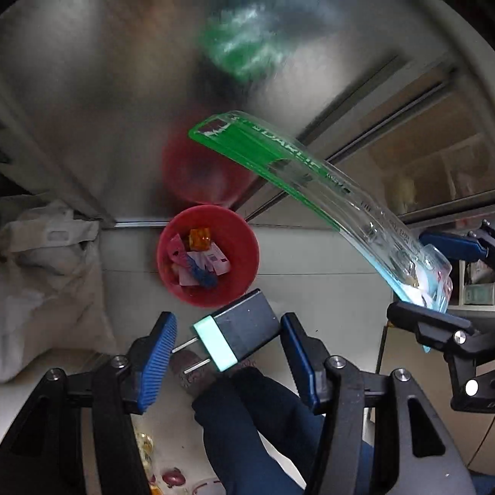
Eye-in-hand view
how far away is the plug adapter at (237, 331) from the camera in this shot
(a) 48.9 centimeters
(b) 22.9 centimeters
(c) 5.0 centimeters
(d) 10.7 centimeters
(d) 10.7 centimeters
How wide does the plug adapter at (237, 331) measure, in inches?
1.1 inches
